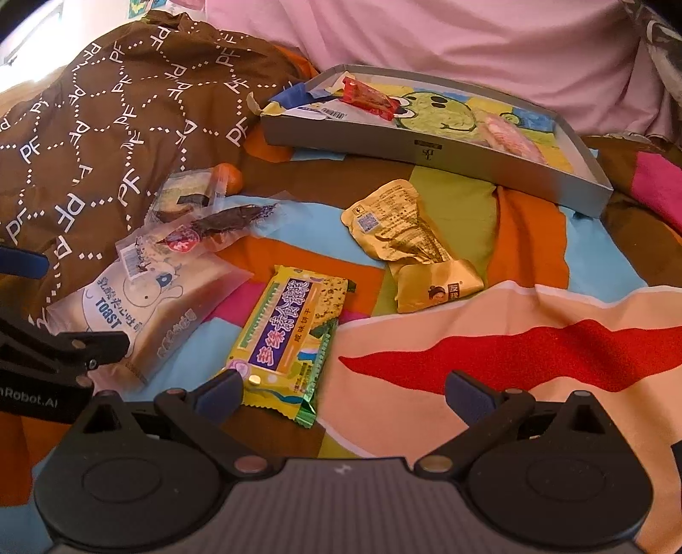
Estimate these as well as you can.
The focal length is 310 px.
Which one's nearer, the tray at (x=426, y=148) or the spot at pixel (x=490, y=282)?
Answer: The spot at pixel (x=490, y=282)
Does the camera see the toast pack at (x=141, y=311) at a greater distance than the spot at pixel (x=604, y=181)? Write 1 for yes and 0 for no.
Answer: 0
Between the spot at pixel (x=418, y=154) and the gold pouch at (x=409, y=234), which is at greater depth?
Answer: The spot at pixel (x=418, y=154)
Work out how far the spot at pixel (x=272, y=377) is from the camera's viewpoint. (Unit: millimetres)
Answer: 152 millimetres
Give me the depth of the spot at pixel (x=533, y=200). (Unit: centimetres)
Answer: 23.2 centimetres
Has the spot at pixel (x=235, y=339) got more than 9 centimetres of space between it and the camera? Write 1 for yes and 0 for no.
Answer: 1
